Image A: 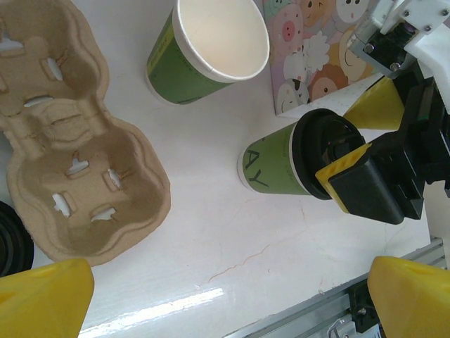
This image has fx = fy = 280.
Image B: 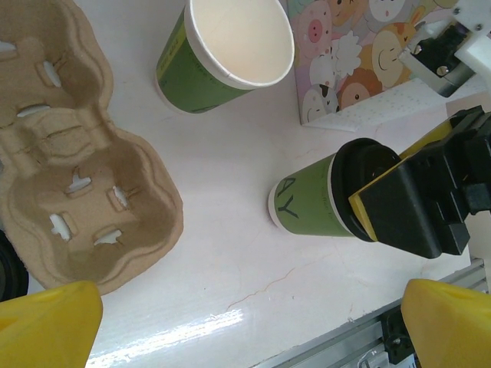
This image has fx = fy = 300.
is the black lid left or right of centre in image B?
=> left
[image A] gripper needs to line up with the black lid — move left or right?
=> right
